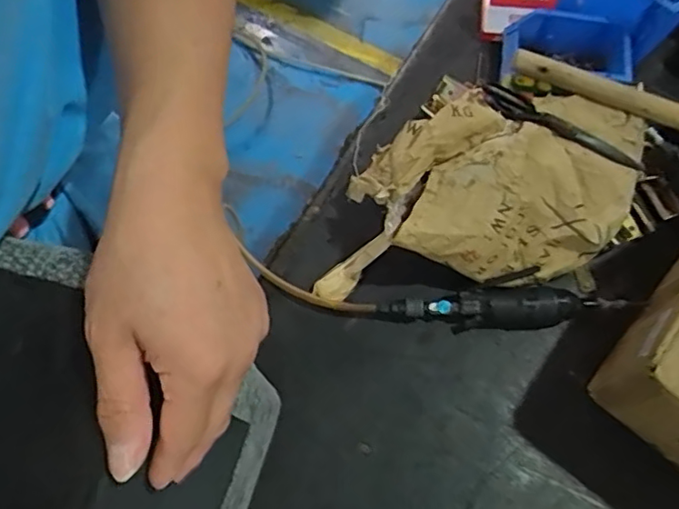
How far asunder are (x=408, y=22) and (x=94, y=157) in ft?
3.490

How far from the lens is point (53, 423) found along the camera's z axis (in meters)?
0.273

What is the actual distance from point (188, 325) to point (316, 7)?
131.0 cm

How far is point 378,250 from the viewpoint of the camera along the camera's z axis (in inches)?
30.34

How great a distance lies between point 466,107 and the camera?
67.3 cm

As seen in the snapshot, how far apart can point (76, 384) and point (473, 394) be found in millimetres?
542

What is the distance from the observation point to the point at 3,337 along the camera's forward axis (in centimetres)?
28.5

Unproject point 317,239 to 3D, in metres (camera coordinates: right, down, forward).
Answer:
(-0.030, -0.021, 0.803)

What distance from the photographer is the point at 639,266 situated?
75.3 centimetres

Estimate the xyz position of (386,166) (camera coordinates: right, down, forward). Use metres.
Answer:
(0.059, -0.110, 0.721)

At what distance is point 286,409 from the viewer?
0.705m

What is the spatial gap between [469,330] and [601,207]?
0.229 meters

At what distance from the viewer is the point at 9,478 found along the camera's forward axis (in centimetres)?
26.5

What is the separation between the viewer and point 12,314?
287 millimetres

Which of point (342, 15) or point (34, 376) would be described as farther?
point (342, 15)

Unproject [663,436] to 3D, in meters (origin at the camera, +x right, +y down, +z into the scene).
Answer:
(0.347, 0.195, 0.616)

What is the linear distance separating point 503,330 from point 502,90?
0.311 metres

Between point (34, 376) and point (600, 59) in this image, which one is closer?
point (34, 376)

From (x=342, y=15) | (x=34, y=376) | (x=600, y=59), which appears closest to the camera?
(x=34, y=376)

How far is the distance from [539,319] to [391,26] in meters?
0.862

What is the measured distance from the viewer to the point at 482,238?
27.08 inches

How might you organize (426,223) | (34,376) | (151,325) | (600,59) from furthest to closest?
(600,59), (426,223), (34,376), (151,325)

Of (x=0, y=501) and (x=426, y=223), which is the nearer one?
(x=0, y=501)
